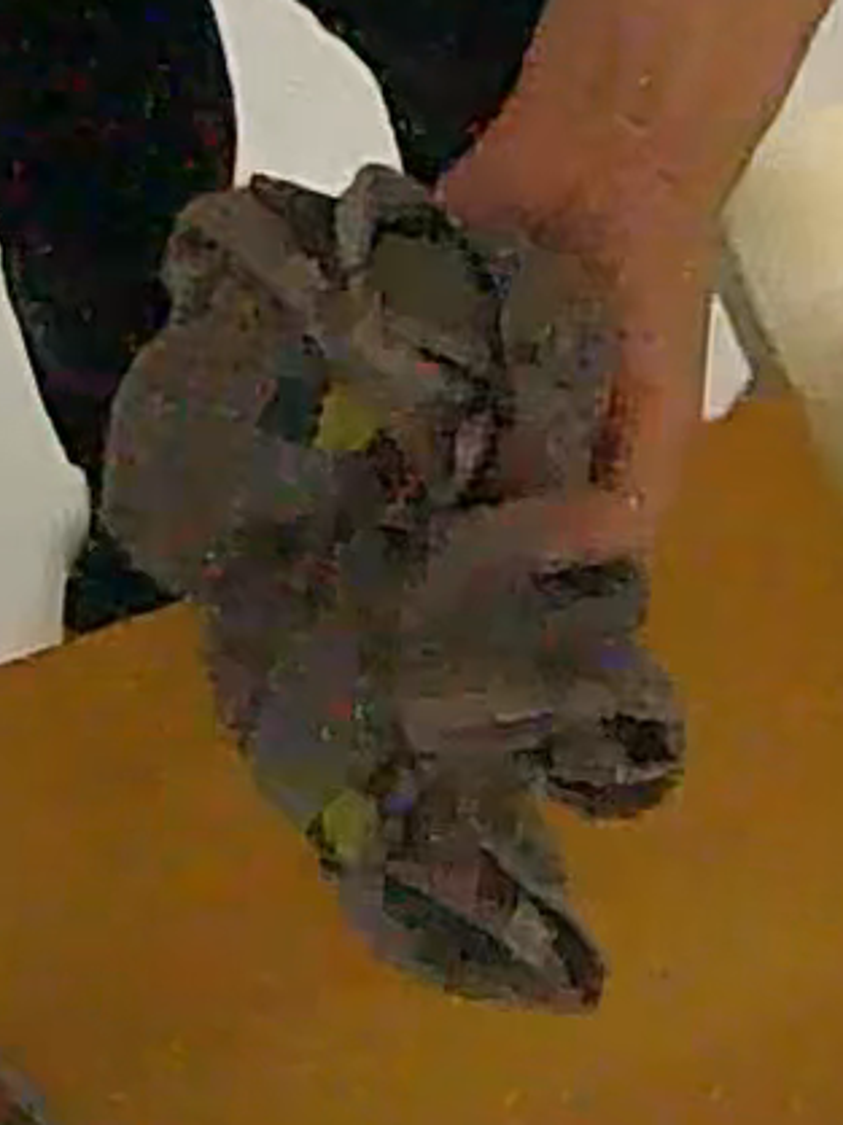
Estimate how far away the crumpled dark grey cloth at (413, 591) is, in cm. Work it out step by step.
Opposite edges: (376, 167), (545, 1009)
True span: about 20.2 cm
Span in pixels = sqrt((545 - 376)^2 + (1009 - 167)^2) = 859 px
Focal length: about 1730 px
Depth = focal length * true span / span in pixels = 1730 * 20.2 / 859 = 40.7 cm
